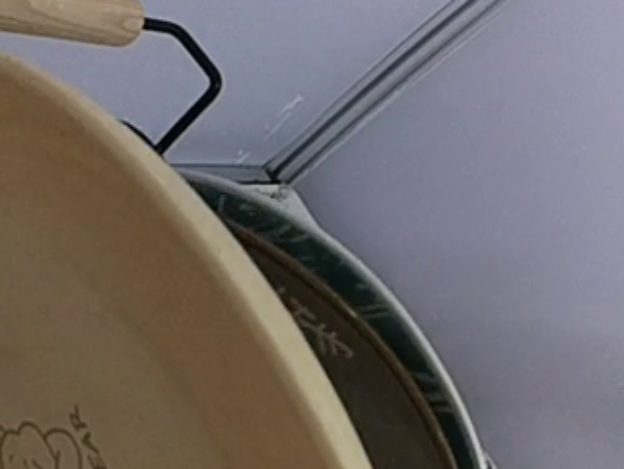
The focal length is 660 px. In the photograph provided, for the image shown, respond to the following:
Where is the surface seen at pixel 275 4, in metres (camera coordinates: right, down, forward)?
(-0.032, -0.178, 0.492)

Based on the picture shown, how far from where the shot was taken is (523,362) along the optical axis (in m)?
0.705

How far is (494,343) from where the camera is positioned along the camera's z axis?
0.719 metres

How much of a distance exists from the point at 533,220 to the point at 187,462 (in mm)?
643

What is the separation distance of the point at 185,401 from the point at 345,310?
59 mm

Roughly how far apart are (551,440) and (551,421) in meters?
0.024

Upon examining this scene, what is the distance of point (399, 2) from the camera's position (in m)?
0.619

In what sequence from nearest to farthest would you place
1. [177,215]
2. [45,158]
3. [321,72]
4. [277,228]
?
1. [177,215]
2. [45,158]
3. [277,228]
4. [321,72]

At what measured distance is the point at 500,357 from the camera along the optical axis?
717 millimetres

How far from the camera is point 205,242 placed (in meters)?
0.072

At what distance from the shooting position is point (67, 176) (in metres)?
0.103

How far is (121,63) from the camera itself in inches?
16.91

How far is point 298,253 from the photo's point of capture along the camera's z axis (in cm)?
16.3

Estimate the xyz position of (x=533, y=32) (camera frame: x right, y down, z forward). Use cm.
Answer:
(24.2, -23.0, 68.4)

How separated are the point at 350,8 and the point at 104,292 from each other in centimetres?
50.9

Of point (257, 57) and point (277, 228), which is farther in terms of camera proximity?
point (257, 57)

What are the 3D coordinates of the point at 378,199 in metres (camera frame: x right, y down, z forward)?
(0.078, -0.041, 0.771)

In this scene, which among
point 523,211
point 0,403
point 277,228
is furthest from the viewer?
point 523,211

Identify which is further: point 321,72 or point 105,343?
point 321,72

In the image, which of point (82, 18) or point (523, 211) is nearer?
point (82, 18)

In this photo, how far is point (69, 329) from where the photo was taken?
0.121 m

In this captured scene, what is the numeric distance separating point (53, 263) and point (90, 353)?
1.8 cm

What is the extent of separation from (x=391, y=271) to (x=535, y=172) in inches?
8.01
